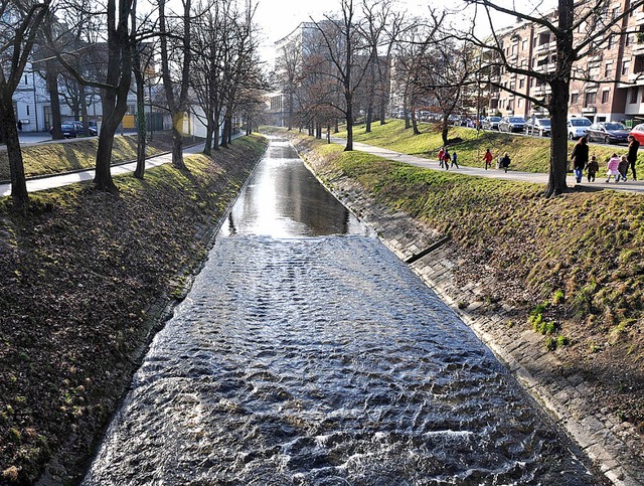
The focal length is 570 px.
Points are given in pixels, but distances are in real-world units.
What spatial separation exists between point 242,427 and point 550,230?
33.7ft

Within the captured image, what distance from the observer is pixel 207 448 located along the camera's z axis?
8.12 meters

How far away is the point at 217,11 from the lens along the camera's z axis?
40188 mm

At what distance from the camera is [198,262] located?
61.0ft

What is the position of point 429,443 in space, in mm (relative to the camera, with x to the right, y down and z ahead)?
(1592, 2974, 8445)

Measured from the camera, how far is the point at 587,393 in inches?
367

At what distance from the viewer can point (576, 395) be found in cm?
944

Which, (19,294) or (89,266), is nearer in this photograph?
(19,294)

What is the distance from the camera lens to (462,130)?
50281 mm

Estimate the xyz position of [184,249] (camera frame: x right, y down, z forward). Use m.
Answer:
(-4.56, 0.20, 18.88)

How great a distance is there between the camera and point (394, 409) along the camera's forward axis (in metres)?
9.36

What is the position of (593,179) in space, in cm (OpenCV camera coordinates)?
(1038, -243, 2177)

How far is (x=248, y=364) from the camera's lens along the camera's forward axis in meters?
10.9

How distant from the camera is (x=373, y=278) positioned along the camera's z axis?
16922mm

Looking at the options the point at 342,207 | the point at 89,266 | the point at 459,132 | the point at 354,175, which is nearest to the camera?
the point at 89,266

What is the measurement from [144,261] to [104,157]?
5.68 meters

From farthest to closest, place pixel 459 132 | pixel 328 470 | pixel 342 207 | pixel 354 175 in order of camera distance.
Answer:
1. pixel 459 132
2. pixel 354 175
3. pixel 342 207
4. pixel 328 470

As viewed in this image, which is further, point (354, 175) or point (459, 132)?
point (459, 132)

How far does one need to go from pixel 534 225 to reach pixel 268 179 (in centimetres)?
2877

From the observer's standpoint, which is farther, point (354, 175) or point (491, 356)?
point (354, 175)

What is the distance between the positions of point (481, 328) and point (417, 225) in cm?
954

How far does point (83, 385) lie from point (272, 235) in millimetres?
14017

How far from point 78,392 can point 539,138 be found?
36.0m
